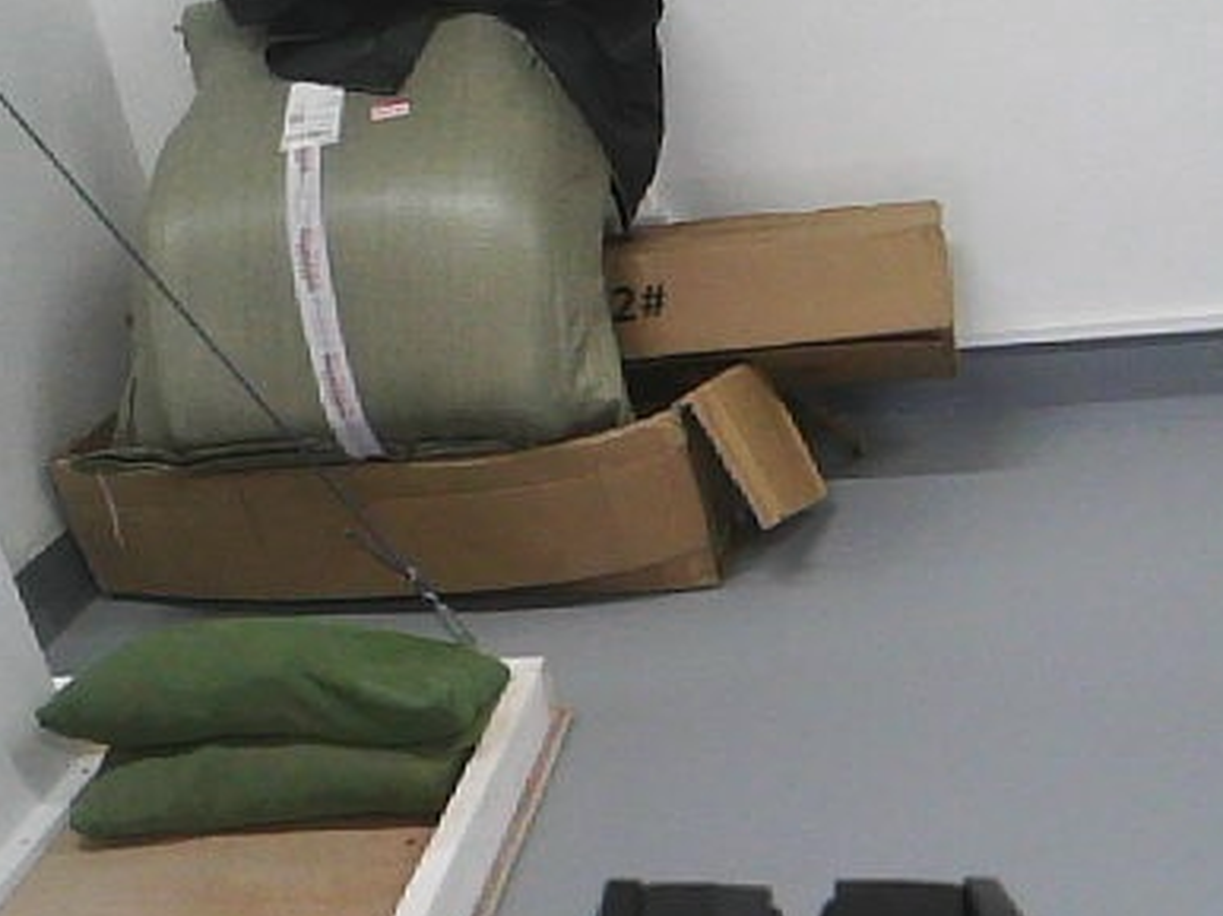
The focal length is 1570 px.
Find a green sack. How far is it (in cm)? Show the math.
Location: (207, 679)
Opposite edges: (71, 683), (505, 683)
Span in the image = 505 - 71 = 434 px
Actual span ≈ 45.3 cm
Distance from the camera = focal length × actual span / span in the image = 1570 × 45.3 / 434 = 163.9 cm
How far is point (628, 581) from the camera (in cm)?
207.1
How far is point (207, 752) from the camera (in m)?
1.65
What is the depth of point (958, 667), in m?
1.83
